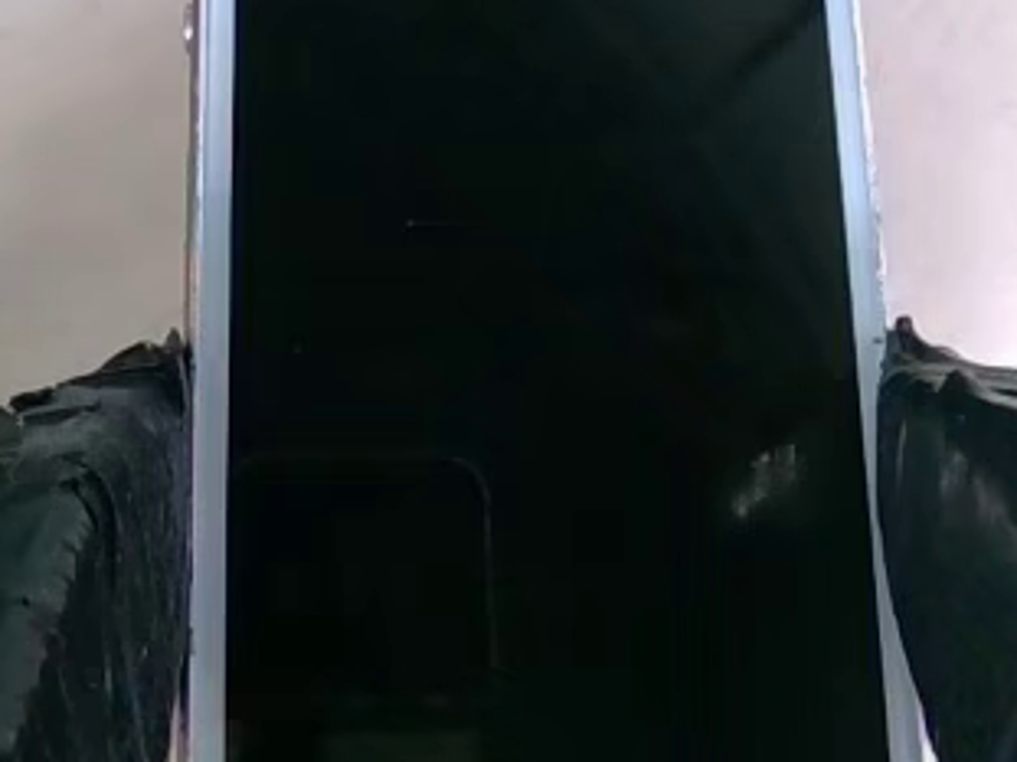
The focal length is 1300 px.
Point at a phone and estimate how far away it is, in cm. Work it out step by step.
Position in the image: (534, 266)
Opposite edges: (191, 343), (881, 343)
Size in the image = 881 − 191 = 690 px
Physical size ≈ 5.3 cm
Distance from the camera = focal length × physical size ÷ size in the image = 1300 × 5.3 ÷ 690 = 10.0 cm
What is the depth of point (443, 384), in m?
0.096
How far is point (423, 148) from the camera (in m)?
0.101
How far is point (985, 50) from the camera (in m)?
0.154
